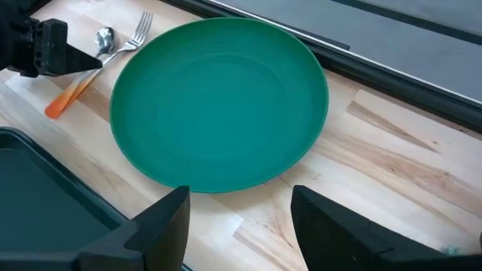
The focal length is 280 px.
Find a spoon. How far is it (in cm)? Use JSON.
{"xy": [106, 39], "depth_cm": 44.7}
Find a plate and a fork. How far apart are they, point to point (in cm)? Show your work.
Plate: at (221, 95), depth ≈ 36.1 cm
Fork: at (54, 110), depth ≈ 39.2 cm
Difference across the image ≈ 24.0 cm
Depth difference = 39.2 − 36.1 = 3.1 cm
Distance = √(difference across the image² + depth difference²) = √(24.0² + 3.1²) = 24.2 cm
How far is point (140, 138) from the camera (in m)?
0.332
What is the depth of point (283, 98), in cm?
34.5
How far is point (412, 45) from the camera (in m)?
1.629
